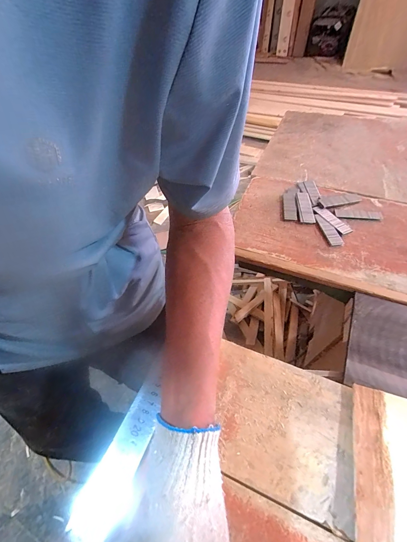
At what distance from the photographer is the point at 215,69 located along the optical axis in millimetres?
172

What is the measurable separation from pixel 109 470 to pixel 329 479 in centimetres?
23.3

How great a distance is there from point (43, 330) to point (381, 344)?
18.07 inches

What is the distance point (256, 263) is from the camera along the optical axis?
47.8 cm

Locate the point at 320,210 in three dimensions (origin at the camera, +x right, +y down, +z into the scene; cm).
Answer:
(23.7, -12.2, 54.4)

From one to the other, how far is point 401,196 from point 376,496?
1.823 ft

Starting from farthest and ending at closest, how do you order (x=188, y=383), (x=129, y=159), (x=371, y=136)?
(x=371, y=136), (x=188, y=383), (x=129, y=159)

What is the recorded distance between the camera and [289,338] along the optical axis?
1136mm

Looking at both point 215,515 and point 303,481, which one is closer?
point 215,515

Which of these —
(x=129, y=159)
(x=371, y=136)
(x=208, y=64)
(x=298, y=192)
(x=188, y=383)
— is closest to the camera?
(x=208, y=64)

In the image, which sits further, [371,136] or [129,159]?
[371,136]

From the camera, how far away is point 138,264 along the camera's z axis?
1.259 ft

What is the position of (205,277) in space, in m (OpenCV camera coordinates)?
(0.002, 0.007, 0.293)

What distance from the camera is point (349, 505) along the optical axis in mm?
275

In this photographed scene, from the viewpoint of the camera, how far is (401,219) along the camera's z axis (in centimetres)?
52.8

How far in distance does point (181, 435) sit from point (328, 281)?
1.100ft

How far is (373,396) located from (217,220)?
0.286 meters

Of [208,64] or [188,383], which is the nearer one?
[208,64]

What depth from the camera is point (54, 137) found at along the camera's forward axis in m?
0.158

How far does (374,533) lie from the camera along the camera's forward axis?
25.2 centimetres

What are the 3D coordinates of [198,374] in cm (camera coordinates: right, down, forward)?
(-0.5, 9.6, 25.1)

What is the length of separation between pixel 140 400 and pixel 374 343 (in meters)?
0.326

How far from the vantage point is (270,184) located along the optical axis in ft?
2.044
